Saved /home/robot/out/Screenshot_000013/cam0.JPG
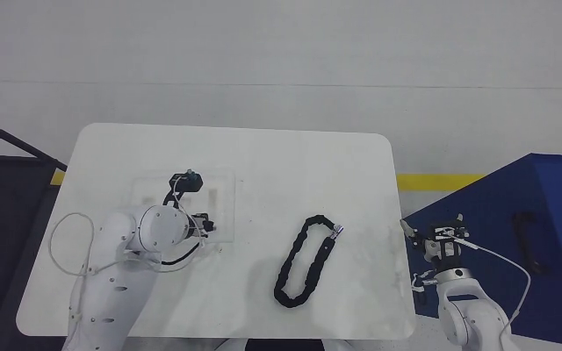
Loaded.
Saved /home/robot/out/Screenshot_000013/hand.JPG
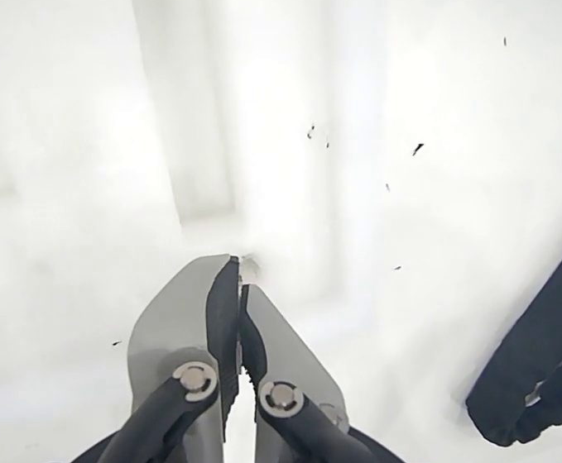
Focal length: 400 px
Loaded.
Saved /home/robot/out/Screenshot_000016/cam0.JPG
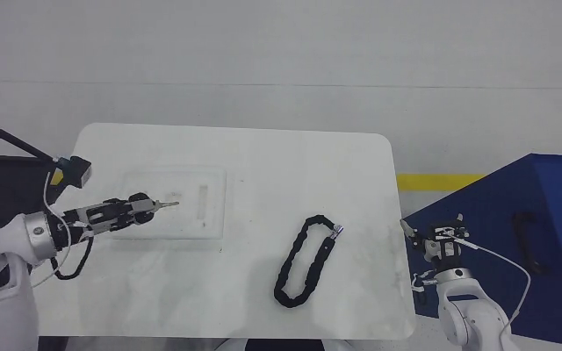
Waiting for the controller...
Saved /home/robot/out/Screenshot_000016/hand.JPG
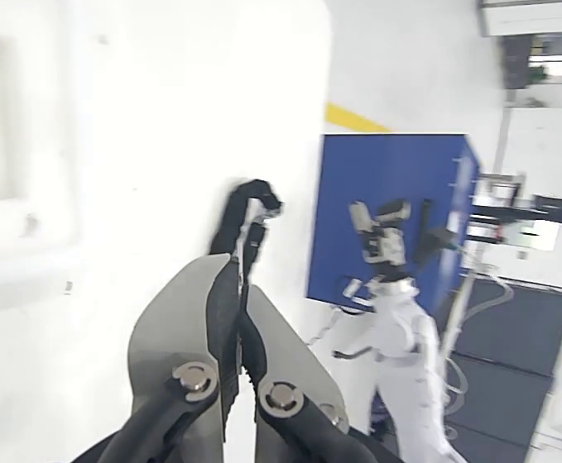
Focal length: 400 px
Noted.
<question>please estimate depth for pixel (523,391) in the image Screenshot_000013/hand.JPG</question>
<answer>26 cm.</answer>
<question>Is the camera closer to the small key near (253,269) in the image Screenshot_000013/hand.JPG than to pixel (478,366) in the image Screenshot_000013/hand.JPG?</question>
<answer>Yes.</answer>
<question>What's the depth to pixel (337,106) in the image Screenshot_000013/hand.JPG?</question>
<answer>17 cm.</answer>
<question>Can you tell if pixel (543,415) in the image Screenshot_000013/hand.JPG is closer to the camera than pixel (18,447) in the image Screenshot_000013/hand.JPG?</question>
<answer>No.</answer>
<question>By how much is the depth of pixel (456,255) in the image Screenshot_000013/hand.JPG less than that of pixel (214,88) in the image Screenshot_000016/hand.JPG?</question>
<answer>25 cm.</answer>
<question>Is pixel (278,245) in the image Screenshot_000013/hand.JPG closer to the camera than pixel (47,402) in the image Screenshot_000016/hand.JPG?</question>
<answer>Yes.</answer>
